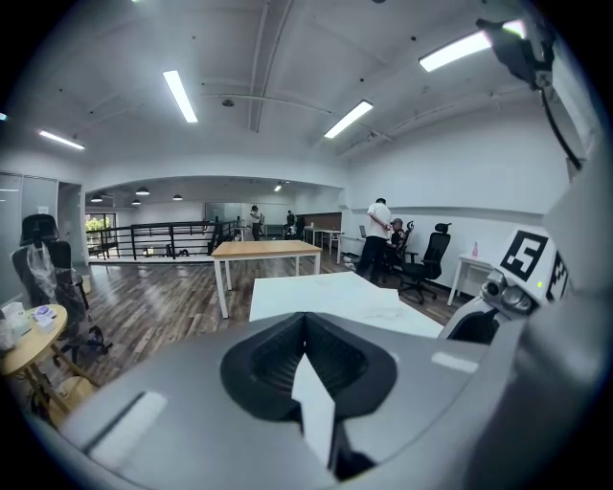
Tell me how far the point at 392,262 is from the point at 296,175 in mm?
2836

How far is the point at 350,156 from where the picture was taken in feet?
11.542

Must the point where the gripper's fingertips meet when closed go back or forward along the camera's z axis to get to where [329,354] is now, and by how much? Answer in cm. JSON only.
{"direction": "back", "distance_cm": 3.2}

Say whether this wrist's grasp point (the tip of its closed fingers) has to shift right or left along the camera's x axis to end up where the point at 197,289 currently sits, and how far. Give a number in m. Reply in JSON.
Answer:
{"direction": "left", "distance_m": 1.562}

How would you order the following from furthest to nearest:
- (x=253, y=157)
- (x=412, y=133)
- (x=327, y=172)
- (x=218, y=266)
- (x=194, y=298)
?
(x=327, y=172) → (x=253, y=157) → (x=412, y=133) → (x=194, y=298) → (x=218, y=266)

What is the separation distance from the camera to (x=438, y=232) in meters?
1.879

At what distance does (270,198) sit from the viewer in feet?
15.157

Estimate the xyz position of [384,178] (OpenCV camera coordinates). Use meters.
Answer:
(1.749, -1.451, 2.710)

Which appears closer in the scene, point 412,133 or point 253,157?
point 412,133

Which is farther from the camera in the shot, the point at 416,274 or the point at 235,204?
the point at 235,204

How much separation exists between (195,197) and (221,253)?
12.552 ft

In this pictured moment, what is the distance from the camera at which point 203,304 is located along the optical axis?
149.2cm

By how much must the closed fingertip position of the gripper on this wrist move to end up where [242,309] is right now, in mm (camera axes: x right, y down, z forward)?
(-703, 684, 1407)

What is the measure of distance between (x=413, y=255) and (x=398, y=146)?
7.032ft

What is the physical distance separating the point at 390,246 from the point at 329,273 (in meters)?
1.242

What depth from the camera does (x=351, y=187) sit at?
3.686 m

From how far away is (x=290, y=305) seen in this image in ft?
1.669

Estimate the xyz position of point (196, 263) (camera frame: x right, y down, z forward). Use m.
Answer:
(-2.448, 0.414, 2.884)

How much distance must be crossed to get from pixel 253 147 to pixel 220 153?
0.740 metres

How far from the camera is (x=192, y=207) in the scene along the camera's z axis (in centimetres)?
371.2

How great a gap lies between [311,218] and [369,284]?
5.258 meters

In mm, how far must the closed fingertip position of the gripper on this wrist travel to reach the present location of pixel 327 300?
469

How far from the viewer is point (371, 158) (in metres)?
2.946

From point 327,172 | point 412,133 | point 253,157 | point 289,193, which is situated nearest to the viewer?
point 412,133

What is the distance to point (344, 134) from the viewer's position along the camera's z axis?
2.775 m

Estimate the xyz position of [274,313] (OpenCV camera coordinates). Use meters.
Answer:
(-0.097, 0.230, 0.458)

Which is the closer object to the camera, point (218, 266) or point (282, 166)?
point (218, 266)
